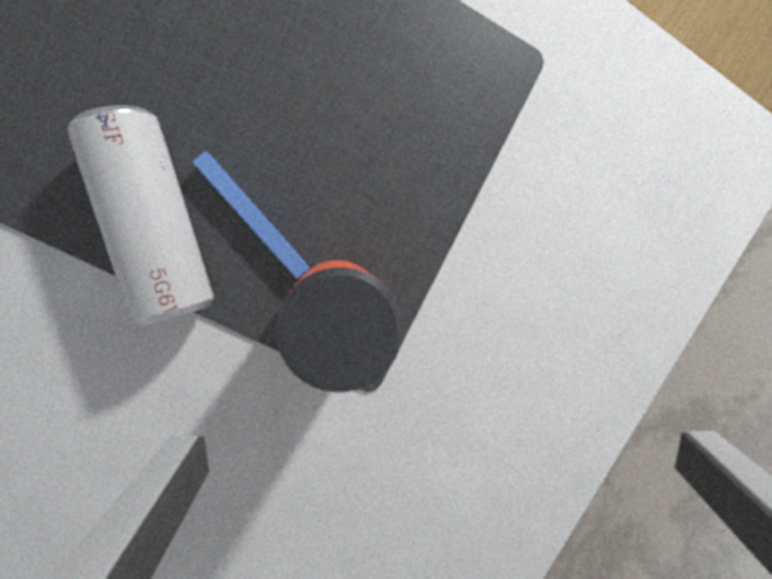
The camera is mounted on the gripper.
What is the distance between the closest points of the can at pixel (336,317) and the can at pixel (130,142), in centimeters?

5

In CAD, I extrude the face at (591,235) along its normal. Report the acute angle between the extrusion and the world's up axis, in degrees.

0

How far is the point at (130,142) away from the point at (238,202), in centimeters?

7

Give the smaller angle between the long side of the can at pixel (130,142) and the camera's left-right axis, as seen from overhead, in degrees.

75

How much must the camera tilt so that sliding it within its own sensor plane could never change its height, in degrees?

9

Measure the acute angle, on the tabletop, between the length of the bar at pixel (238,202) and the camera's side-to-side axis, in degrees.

49

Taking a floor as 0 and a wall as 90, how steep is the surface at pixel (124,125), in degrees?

31

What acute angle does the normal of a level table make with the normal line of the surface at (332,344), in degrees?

0

